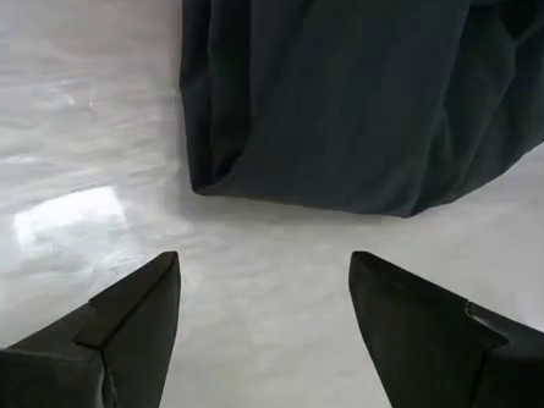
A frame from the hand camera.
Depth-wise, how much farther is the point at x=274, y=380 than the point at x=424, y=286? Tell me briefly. Roughly 10.9 cm.
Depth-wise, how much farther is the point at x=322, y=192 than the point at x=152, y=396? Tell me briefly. Roughly 10.1 cm.
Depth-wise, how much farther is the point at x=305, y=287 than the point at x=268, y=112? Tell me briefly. Roughly 5.2 cm.
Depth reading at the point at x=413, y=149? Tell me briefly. It's roughly 19.2 cm from the lens.
